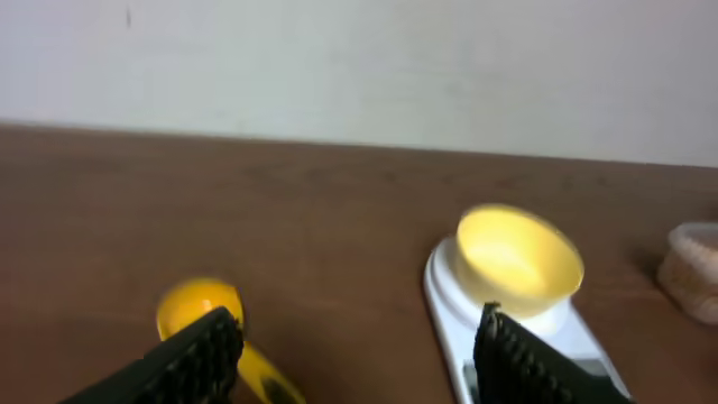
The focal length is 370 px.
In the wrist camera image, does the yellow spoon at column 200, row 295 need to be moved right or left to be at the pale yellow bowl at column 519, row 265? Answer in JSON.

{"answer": "right"}

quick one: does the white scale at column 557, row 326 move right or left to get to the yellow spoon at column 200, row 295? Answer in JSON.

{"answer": "left"}

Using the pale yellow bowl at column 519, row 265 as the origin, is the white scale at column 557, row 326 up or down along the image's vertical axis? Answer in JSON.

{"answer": "down"}

